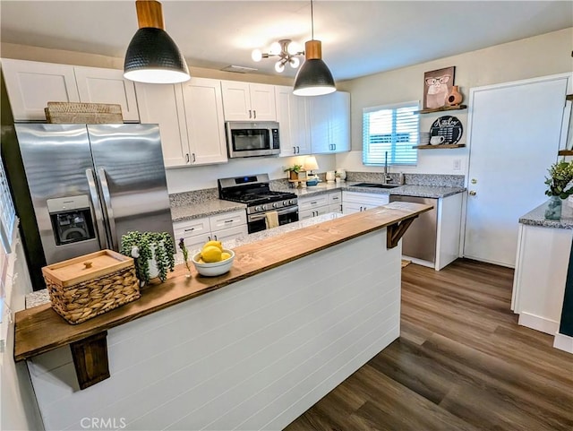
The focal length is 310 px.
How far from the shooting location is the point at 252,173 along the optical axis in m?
4.24

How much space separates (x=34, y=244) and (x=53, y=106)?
103 centimetres

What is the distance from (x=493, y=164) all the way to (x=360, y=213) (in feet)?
7.72

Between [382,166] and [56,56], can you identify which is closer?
[56,56]

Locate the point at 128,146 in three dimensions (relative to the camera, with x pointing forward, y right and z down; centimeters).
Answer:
(249, -129, -56)

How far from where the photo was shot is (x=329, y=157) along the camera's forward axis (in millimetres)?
5207

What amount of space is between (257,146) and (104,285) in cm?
301

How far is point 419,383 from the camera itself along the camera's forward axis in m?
2.03

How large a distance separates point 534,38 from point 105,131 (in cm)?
415

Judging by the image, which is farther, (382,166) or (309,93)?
(382,166)

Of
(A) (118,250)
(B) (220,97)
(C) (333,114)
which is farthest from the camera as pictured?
(C) (333,114)

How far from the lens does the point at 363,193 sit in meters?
4.29

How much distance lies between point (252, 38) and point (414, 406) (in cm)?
307

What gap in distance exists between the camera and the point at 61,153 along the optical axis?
87.5 inches

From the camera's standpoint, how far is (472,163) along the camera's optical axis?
3.74m

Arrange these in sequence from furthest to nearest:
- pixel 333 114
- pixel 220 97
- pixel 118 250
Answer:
pixel 333 114 → pixel 220 97 → pixel 118 250

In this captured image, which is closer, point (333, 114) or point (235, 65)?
point (235, 65)

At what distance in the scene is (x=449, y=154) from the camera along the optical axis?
3.92 m

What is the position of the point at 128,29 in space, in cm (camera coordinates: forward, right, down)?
(237, -123, -145)

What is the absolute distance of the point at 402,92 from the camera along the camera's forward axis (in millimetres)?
4191

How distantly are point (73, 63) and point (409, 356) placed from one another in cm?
385

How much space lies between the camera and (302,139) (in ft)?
14.2

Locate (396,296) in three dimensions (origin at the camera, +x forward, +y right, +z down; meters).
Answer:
(2.46, 0.88, 0.65)
